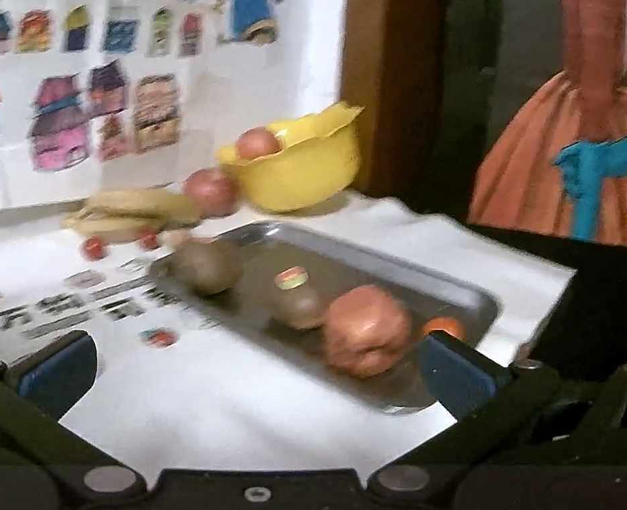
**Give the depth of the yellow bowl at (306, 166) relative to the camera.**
Around 63.7 centimetres.

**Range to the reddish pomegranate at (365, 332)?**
Its depth is about 34.9 centimetres.

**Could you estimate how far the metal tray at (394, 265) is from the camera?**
Estimated at 53.2 centimetres.

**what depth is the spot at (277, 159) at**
Somewhere near 62.5 centimetres.

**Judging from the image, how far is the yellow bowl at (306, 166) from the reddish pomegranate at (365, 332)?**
Around 33.5 centimetres, point to point.

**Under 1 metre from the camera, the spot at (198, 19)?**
yes

